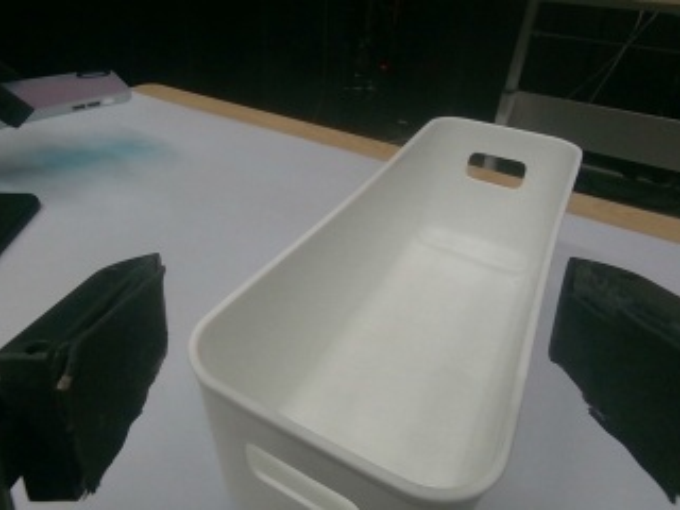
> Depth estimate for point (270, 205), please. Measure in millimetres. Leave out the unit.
406
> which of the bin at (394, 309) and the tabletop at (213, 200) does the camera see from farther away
tabletop
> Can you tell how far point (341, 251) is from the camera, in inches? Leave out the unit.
9.2
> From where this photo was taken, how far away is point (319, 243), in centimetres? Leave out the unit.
20.7
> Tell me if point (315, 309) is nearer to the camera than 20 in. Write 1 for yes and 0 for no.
1
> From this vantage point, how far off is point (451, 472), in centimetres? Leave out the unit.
21.5
